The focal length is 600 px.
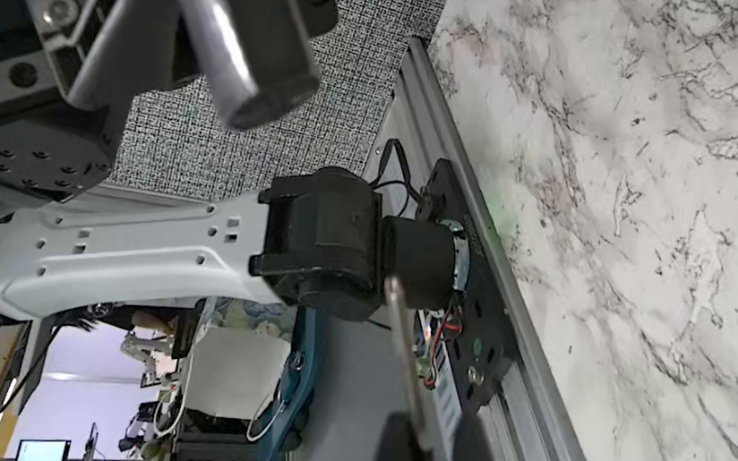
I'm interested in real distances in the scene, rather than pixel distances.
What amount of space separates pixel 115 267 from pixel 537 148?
29.7 centimetres

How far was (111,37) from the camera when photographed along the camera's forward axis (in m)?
0.118

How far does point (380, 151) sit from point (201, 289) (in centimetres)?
35.4

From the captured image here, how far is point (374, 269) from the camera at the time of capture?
430 mm

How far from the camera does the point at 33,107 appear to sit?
0.156 m

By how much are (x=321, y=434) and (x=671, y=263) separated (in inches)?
23.14

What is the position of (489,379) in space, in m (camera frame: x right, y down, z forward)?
(0.080, 0.087, 0.407)

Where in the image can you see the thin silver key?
(397,327)

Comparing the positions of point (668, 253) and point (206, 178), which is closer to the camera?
point (668, 253)

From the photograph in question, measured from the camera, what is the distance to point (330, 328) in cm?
83.0

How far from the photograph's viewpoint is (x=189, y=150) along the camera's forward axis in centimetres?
76.9

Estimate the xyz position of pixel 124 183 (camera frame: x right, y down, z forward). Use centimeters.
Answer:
(-29.6, -6.3, 78.8)

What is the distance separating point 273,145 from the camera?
0.771m

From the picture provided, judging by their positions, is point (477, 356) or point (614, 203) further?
point (477, 356)

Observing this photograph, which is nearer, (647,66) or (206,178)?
(647,66)

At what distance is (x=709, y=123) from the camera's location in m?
0.255

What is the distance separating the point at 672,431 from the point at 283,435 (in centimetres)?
68.5

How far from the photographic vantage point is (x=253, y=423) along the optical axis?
1002 millimetres
